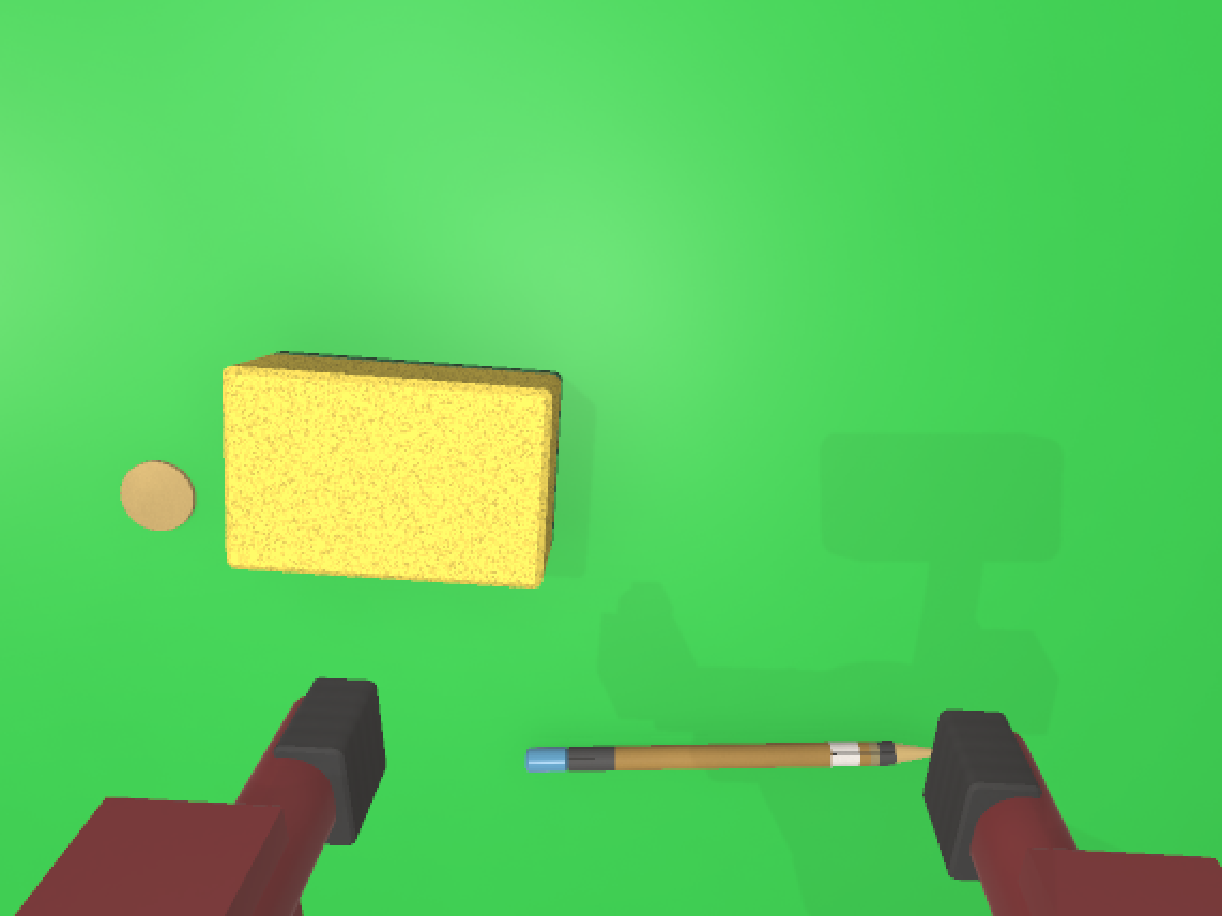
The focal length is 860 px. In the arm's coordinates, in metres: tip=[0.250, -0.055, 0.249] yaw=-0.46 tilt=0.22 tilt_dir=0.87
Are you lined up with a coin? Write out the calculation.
Coin: at (157, 495)
Going straight down, the gripper lands at: (640, 472)
Error right in the picture ≈ -0.154 m
Error up in the picture ≈ -0.013 m
Picture right, in the arm's axes = (cos(yaw), sin(yaw)) = (cos(-0.46), sin(-0.46)) = (0.896, -0.444)
Picture up, in the arm's axes = (-sin(yaw), cos(yaw)) = (0.444, 0.896)
Move = error right × picture right + error up × picture up = -0.154 × (0.896, -0.444) + (-0.013) × (0.444, 0.896) = (-0.144, 0.057) m
Goal = tip + move = (0.250, -0.055) + (-0.144, 0.057) = (0.106, 0.002) m
Distance to move = √((-0.144)² + 0.057²) = 0.155 m
Lined up (within 0.02 m)? 0.155 ≥ 0.02, so no
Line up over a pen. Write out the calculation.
Pen: at (722, 756)
Going straight down, the gripper lands at: (640, 472)
Error right in the picture ≈ 0.031 m
Error up in the picture ≈ -0.097 m
Picture right, in the arm's axes = (cos(yaw), sin(yaw)) = (cos(-0.46), sin(-0.46)) = (0.896, -0.444)
Picture up, in the arm's axes = (-sin(yaw), cos(yaw)) = (0.444, 0.896)
Move = error right × picture right + error up × picture up = 0.031 × (0.896, -0.444) + (-0.097) × (0.444, 0.896) = (-0.015, -0.101) m
Goal = tip + move = (0.250, -0.055) + (-0.015, -0.101) = (0.235, -0.156) m
Distance to move = √((-0.015)² + (-0.101)²) = 0.102 m
Lined up already (within 0.02 m)? 0.102 ≥ 0.02, so no
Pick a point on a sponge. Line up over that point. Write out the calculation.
Sponge: at (390, 467)
Going straight down, the gripper lands at: (640, 472)
Error right in the picture ≈ -0.069 m
Error up in the picture ≈ 0.009 m
Picture right, in the arm's axes = (cos(yaw), sin(yaw)) = (cos(-0.46), sin(-0.46)) = (0.896, -0.444)
Picture up, in the arm's axes = (-sin(yaw), cos(yaw)) = (0.444, 0.896)
Move = error right × picture right + error up × picture up = -0.069 × (0.896, -0.444) + 0.009 × (0.444, 0.896) = (-0.058, 0.039) m
Goal = tip + move = (0.250, -0.055) + (-0.058, 0.039) = (0.192, -0.016) m
Distance to move = √((-0.058)² + 0.039²) = 0.070 m
Lined up already (within 0.02 m)? 0.070 ≥ 0.02, so no
